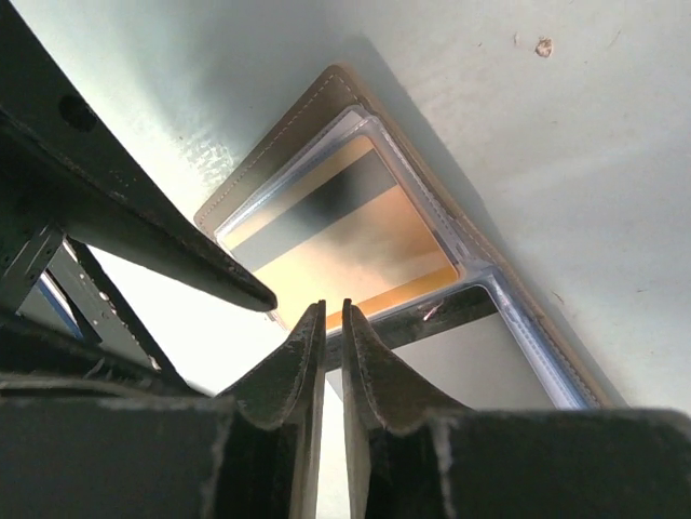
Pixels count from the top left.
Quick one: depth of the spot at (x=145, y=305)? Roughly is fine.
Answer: 10 in.
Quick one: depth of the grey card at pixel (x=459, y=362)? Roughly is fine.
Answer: 7 in.
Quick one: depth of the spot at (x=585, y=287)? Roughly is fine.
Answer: 6 in.
